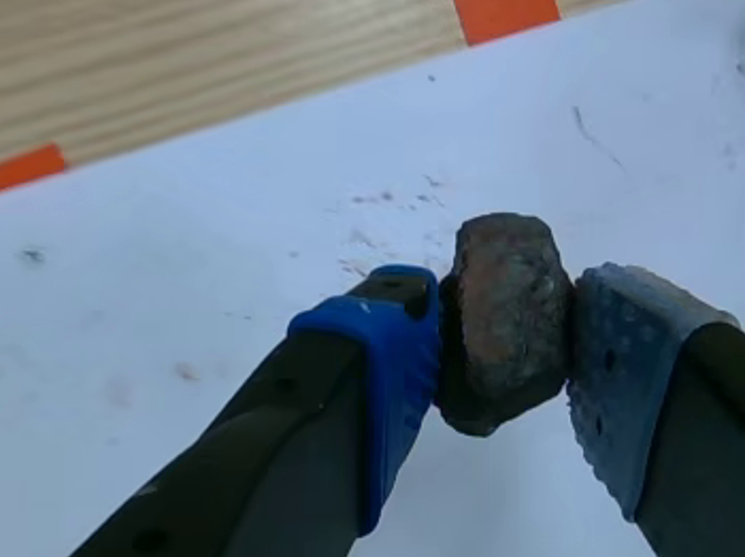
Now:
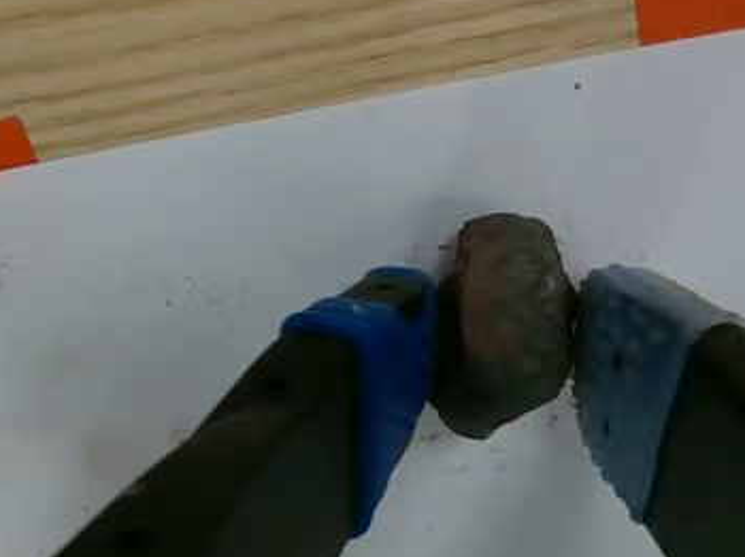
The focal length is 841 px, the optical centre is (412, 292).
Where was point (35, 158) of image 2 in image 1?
[66, 168]
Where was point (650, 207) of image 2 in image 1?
[497, 153]
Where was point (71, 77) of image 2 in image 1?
[90, 111]
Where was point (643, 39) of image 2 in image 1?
[469, 42]
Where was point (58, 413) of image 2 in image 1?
[89, 362]
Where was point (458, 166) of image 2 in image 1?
[360, 141]
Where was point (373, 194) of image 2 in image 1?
[305, 167]
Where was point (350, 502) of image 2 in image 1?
on the gripper
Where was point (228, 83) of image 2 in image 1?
[197, 103]
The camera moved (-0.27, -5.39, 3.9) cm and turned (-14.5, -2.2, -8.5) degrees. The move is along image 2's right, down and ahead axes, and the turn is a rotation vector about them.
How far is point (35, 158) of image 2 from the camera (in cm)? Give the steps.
Match in image 1: (66, 168)
Lens distortion: small
Without the rotation = (66, 168) rotated by (14.5, 2.2, 8.5) degrees = (117, -111)
Parallax in y = -111 - 158 = -269 px
Pixels from centre = -111 - 292 = -403 px
Depth = (focal length * move down - pixels from centre * move ahead) / parallax = (841 * (-5.39) - (-403) * 3.9) / (-269) = (-4532.99 - (-1571.7)) / (-269) = -2961.29 / (-269) = 11.0 cm
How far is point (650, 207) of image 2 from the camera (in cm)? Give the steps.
Match in image 1: (497, 153)
Lens distortion: small
Without the rotation = (497, 153) rotated by (14.5, 2.2, 8.5) degrees = (576, -63)
Parallax in y = -63 - 207 = -270 px
Pixels from centre = -63 - 292 = -355 px
Depth = (focal length * move down - pixels from centre * move ahead) / parallax = (841 * (-5.39) - (-355) * 3.9) / (-270) = (-4532.99 - (-1384.5)) / (-270) = -3148.49 / (-270) = 11.7 cm
